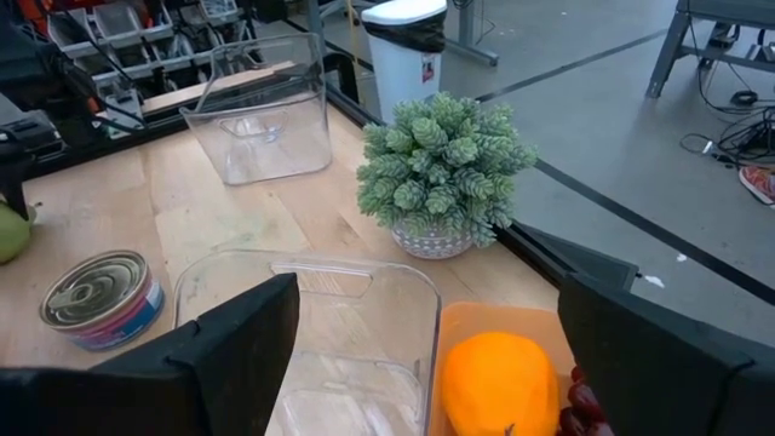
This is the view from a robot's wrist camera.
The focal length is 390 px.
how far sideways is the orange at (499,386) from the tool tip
Right by 2 in
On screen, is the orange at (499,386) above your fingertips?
No
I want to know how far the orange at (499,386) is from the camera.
~9 in
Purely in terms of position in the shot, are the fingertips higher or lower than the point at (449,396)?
Higher
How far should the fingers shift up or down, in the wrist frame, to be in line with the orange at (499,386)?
Down by 4 in
